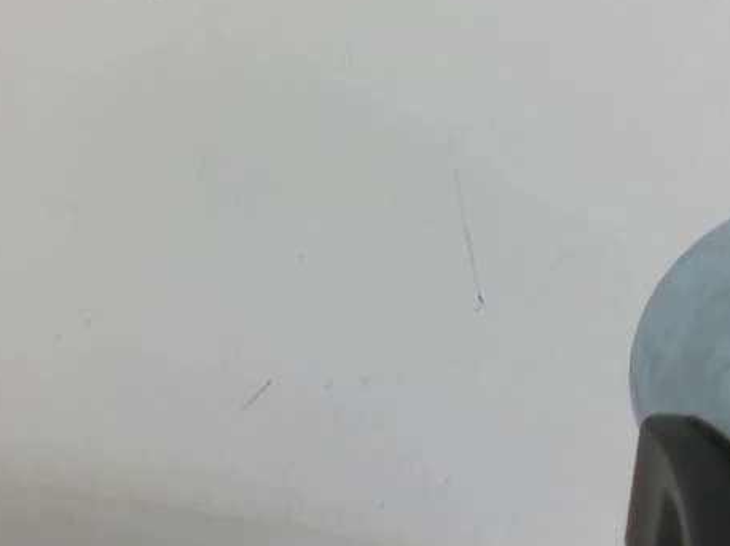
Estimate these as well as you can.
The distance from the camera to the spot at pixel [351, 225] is 50 cm.
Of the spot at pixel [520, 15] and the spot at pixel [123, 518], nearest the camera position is the spot at pixel [520, 15].
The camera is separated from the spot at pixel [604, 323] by 59 cm.
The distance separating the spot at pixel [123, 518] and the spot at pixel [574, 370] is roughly 29 cm.
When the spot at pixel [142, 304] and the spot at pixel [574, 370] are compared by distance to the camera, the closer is the spot at pixel [142, 304].
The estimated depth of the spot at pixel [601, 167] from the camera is 53 cm.
